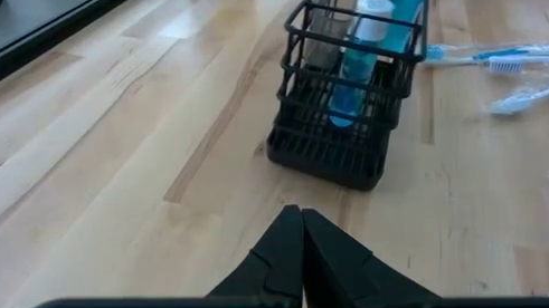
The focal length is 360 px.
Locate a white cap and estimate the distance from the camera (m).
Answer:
[374,19], 0.222 m

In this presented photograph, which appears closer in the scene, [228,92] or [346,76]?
[346,76]

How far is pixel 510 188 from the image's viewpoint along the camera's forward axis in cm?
23.7

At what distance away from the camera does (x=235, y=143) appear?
27.3cm

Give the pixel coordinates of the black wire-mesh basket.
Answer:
(337, 145)

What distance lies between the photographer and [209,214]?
22.1cm

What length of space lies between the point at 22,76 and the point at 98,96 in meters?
0.096

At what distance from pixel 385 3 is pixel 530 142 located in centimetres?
15.6

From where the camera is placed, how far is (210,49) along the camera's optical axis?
39.0cm

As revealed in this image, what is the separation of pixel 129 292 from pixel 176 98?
182 mm

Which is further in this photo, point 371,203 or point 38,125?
point 38,125

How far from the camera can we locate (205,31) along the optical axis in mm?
425

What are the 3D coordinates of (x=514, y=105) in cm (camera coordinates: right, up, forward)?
(20.1, 4.1, 30.5)

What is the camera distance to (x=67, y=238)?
0.677 ft

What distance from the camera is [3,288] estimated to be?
0.599ft

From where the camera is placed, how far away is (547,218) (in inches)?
8.59

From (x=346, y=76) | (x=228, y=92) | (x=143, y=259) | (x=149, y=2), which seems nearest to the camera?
(x=143, y=259)

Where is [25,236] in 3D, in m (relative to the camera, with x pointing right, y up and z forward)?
(-0.147, -0.048, 0.207)

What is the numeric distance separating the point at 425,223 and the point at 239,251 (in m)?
0.111
